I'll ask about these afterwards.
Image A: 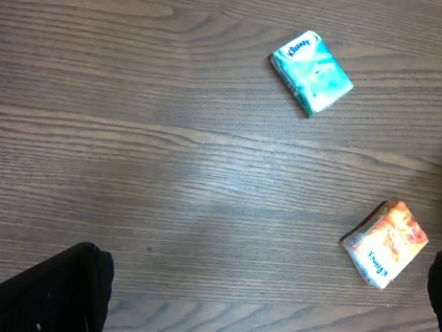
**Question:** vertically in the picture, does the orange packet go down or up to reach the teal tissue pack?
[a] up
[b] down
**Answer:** a

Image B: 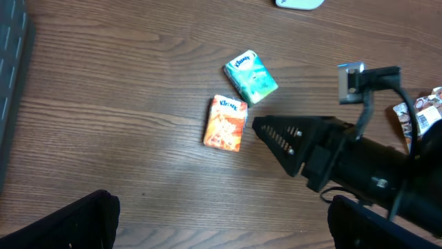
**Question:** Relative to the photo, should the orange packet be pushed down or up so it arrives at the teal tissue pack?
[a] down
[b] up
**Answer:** b

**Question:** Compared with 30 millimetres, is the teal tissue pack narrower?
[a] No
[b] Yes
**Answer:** a

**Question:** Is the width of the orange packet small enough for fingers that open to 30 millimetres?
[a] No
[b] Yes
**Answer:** a

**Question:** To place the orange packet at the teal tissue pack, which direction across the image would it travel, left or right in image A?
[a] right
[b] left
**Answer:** b

